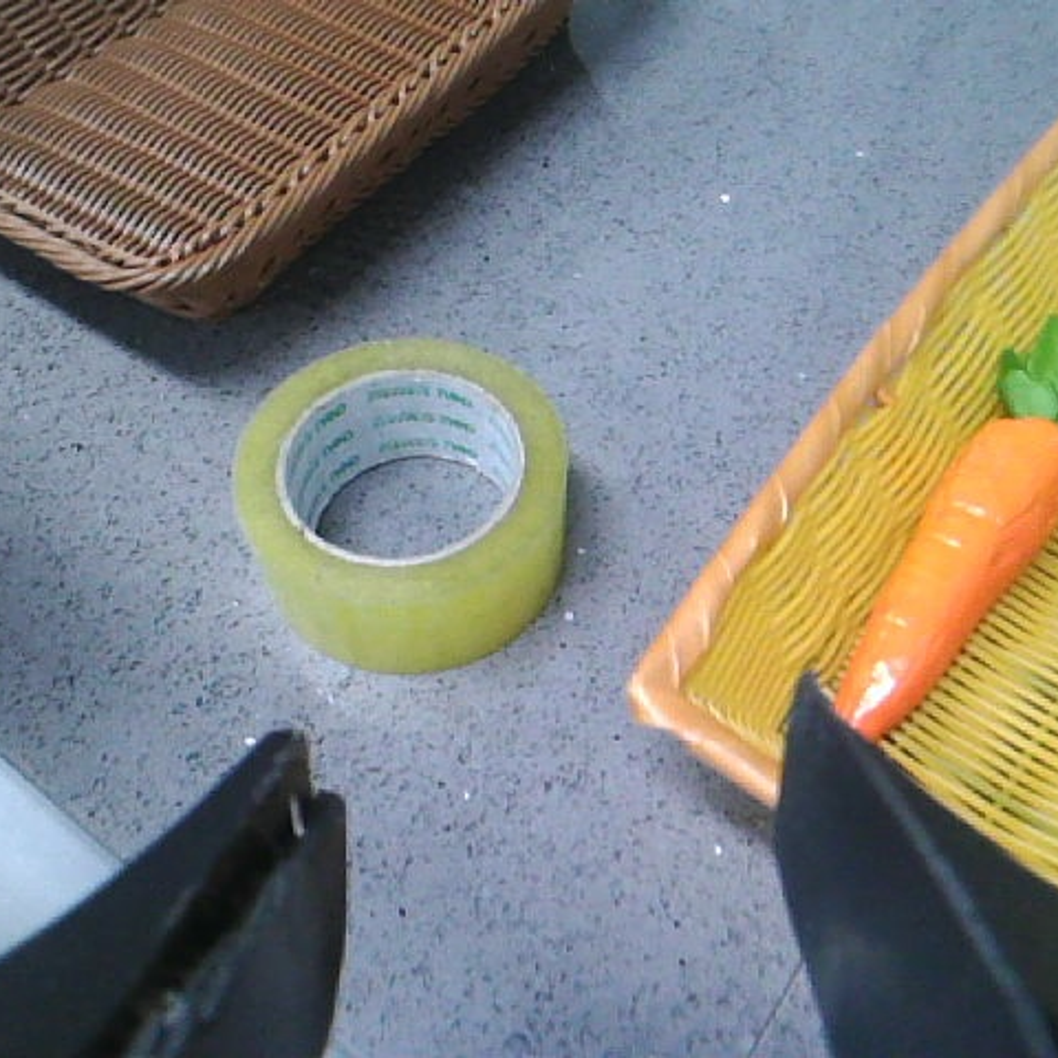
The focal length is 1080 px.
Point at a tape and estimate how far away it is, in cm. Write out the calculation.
Location: (408, 397)
Opposite edges: (401, 340), (401, 671)
Span in pixels = 671 - 340 = 331 px
Physical span ~ 11.7 cm
Depth = focal length * physical span / span in pixels = 1080 * 11.7 / 331 = 38.2 cm
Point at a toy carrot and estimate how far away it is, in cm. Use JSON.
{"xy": [995, 505], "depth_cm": 35.1}
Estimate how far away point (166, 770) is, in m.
0.348
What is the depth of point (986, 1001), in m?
0.066
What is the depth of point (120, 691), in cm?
36.4
